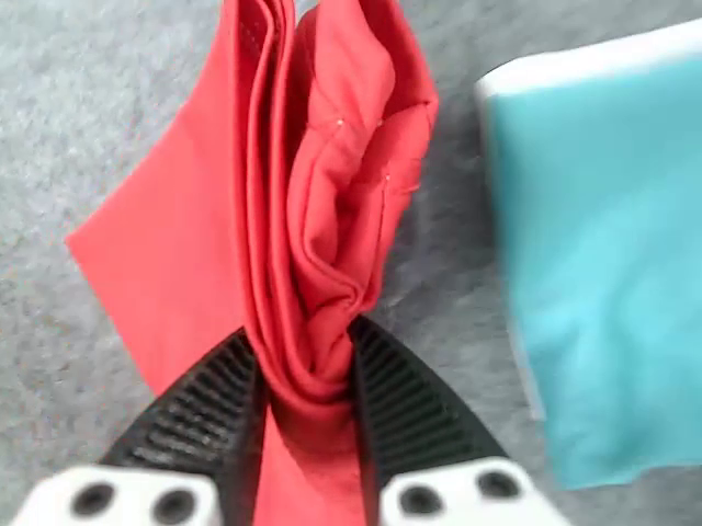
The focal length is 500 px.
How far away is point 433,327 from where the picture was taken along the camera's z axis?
21.0cm

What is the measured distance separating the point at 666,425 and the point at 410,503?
13.2 cm

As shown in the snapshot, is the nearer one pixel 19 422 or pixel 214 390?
pixel 214 390

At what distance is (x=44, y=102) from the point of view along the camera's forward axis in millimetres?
237

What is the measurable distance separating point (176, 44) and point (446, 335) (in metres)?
0.174

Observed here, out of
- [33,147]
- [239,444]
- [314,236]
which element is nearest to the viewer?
[239,444]

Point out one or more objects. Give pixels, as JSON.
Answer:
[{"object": "red shirt", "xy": [329, 197]}]

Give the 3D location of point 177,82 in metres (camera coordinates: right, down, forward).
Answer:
(-0.075, -0.078, 0.224)

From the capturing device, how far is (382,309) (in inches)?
8.40

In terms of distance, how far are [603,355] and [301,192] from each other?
0.124m

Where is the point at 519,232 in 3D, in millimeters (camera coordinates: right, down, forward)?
(64, -9, 184)

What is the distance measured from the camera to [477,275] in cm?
20.5

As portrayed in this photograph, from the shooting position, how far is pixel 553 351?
0.177 meters

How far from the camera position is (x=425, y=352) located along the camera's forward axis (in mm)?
212

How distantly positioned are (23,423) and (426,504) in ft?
0.837

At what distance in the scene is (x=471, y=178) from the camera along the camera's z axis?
0.203 meters

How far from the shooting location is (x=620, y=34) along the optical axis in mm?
190

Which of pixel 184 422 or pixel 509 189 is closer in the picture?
pixel 184 422
